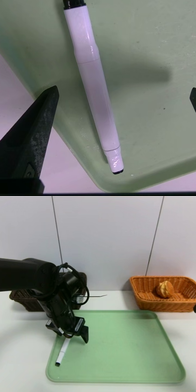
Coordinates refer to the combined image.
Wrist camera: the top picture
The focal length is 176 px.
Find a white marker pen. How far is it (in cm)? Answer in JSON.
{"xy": [94, 90], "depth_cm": 12.4}
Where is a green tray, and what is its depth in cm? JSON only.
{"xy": [182, 54], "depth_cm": 13.3}
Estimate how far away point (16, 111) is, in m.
0.14
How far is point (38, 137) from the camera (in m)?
0.09
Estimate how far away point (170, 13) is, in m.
0.12
